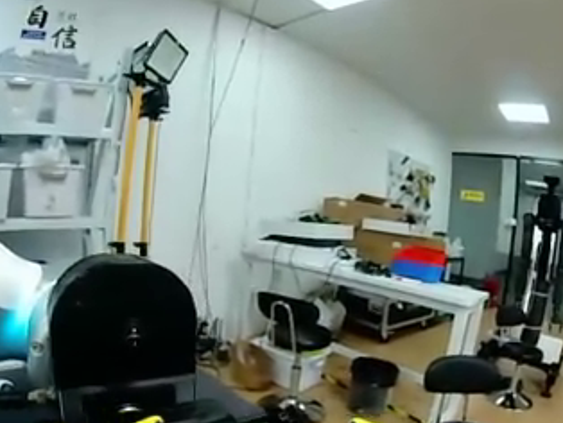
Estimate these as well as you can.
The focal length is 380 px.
Can you tell if the spot at (284,133) is closer to the camera than the spot at (61,88)?
A: Yes B: No
Answer:
B
Can you tell if the spot at (388,85) is closer to the camera than the spot at (264,341)?
A: Yes B: No
Answer:
B
Can you tell if the spot at (440,189) is closer to the camera than the spot at (355,224)?
A: Yes B: No
Answer:
B
So how far away from us is the spot at (25,219) in this picture?
A: 7.0 feet B: 4.4 feet C: 2.7 feet D: 1.7 feet
Answer:
B
Any idea how far the spot at (284,133) is from the spot at (25,219)?
A: 1.5 feet B: 6.7 feet C: 3.2 feet D: 14.2 feet
Answer:
B
Let me check the distance from the spot at (388,85) to the spot at (61,88).
A: 10.7 feet B: 5.5 feet
Answer:
A
From the spot at (264,341), how far is the spot at (355,224)?
A: 3.3 feet B: 2.4 feet C: 4.7 feet
Answer:
C
